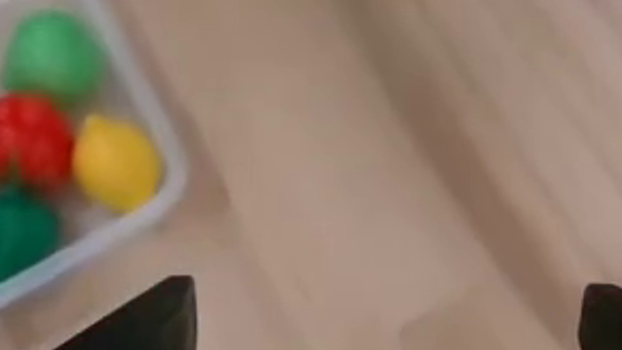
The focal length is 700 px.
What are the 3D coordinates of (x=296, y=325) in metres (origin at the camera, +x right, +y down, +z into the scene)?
(-0.008, 0.082, 0.378)

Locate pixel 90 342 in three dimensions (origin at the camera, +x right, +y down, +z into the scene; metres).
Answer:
(-0.026, 0.020, 0.081)

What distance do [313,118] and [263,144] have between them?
3.3 cm

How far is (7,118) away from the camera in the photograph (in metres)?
0.354

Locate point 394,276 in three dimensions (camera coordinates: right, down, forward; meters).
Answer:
(0.046, 0.057, 0.386)

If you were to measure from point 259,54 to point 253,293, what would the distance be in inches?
5.78

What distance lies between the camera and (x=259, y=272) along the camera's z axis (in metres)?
0.387

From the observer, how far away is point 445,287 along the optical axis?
1.257ft

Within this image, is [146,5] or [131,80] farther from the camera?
[146,5]

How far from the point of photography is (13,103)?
35.8 centimetres

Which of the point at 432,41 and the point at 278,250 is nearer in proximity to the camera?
the point at 278,250

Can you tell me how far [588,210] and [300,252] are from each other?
16.7 cm

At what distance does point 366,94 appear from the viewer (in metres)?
0.421

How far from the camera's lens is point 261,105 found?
42.0 centimetres

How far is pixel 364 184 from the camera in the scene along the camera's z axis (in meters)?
0.403

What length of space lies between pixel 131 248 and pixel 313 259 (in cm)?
10.2

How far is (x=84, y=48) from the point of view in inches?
15.08

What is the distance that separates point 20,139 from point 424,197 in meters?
0.219

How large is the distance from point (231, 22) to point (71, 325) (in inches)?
8.02

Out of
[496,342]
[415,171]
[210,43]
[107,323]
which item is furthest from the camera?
[210,43]

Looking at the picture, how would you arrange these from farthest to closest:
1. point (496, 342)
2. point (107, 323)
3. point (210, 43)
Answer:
1. point (210, 43)
2. point (496, 342)
3. point (107, 323)

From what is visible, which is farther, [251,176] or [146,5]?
[146,5]

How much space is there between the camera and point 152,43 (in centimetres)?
43.4
